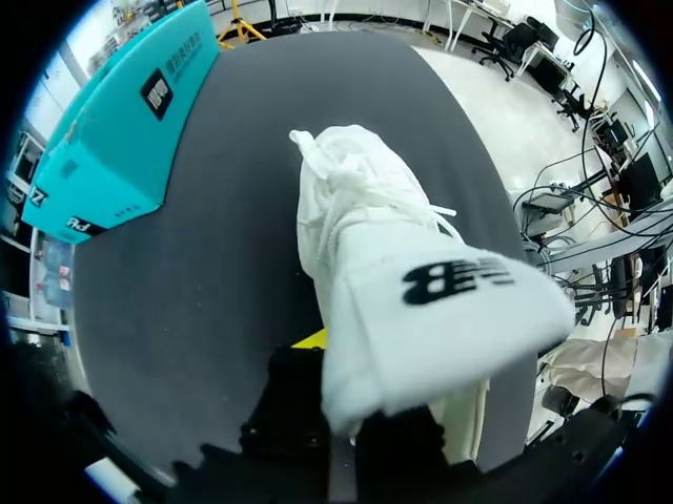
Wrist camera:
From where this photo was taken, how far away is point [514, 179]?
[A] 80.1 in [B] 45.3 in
B
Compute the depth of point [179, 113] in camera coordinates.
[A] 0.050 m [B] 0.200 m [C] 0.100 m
B
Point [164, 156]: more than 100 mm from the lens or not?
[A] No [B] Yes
B
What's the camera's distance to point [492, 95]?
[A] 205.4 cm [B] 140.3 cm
B
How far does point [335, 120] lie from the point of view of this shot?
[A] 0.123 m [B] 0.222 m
B
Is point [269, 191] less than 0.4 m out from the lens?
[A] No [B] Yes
B
